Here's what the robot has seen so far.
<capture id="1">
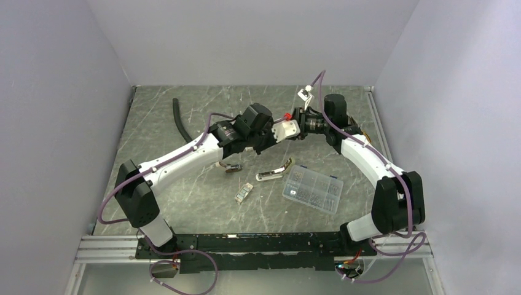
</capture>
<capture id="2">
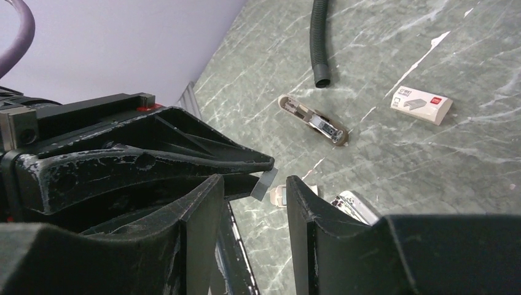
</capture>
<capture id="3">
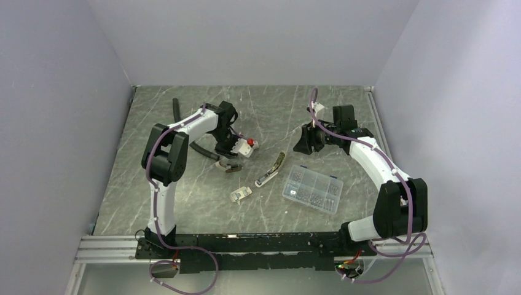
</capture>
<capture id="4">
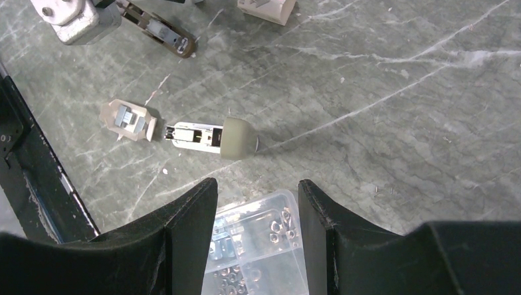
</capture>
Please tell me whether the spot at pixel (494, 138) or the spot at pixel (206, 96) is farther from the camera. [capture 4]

The spot at pixel (206, 96) is deeper.

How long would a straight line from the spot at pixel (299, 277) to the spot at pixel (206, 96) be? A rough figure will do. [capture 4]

Approximately 0.22 m.

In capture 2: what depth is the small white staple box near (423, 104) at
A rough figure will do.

About 0.29 m from the camera.

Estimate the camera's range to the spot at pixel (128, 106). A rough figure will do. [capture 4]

Close to 0.37 m.

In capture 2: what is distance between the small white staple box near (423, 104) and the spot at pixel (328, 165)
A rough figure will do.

They're about 0.15 m apart.

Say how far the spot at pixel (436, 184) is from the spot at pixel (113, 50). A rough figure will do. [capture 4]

It comes to 0.41 m.

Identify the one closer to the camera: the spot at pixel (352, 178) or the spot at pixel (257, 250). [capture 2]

Going with the spot at pixel (352, 178).

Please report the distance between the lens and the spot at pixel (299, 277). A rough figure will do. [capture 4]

0.27 m from the camera.

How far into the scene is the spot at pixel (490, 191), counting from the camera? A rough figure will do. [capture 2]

About 0.25 m from the camera.

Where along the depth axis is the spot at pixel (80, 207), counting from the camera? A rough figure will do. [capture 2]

Depth: 0.12 m.

